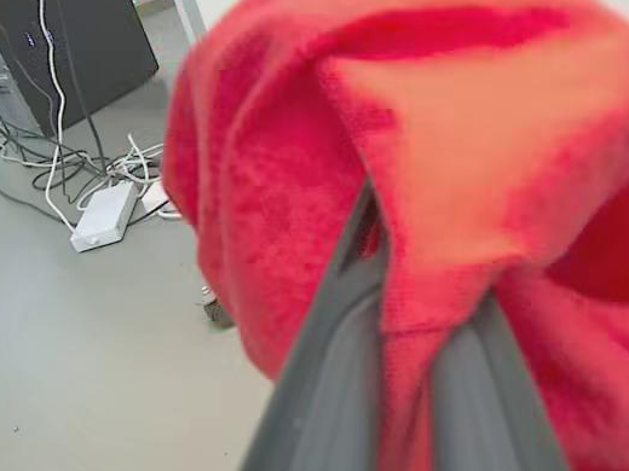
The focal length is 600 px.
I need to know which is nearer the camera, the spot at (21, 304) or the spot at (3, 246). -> the spot at (21, 304)
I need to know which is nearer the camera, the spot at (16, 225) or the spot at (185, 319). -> the spot at (185, 319)
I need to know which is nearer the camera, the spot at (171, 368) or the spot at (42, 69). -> the spot at (171, 368)
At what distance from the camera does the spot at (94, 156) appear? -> 1.68 m
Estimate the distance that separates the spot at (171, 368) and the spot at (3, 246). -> 0.69 m
